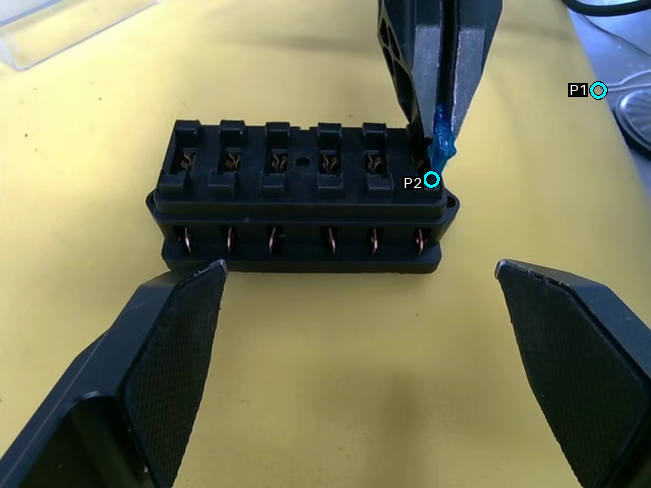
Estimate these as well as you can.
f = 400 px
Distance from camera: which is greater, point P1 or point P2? Point P1
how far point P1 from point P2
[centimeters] 15.5 cm
